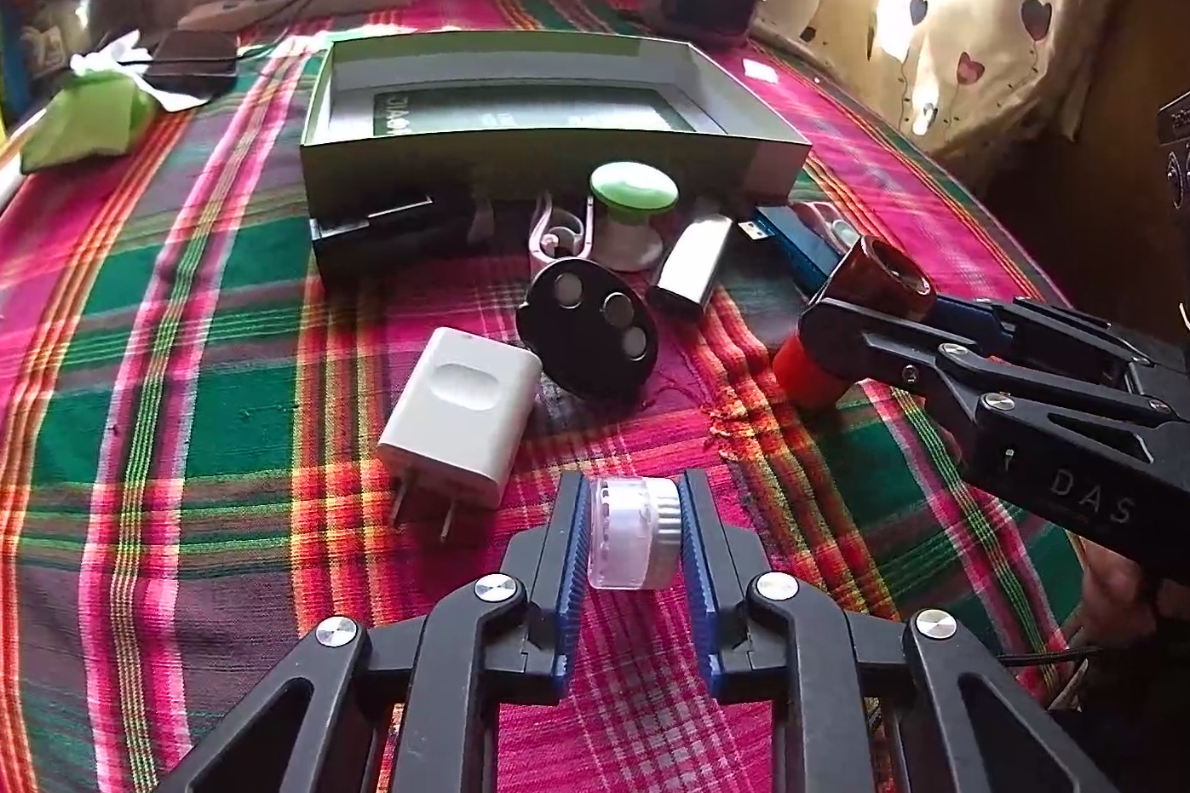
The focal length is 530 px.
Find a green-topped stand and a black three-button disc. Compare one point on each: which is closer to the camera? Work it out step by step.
Green-topped stand: at (633, 199), depth ≈ 18.4 cm
Black three-button disc: at (593, 335), depth ≈ 15.3 cm
Comparison: 15.3 < 18.4
Closer to the camera: black three-button disc
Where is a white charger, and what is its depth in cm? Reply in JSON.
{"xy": [464, 426], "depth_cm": 12.2}
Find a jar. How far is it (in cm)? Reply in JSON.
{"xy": [878, 284], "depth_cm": 13.7}
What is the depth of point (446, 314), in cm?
16.8
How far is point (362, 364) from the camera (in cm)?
14.7
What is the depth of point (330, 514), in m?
0.116
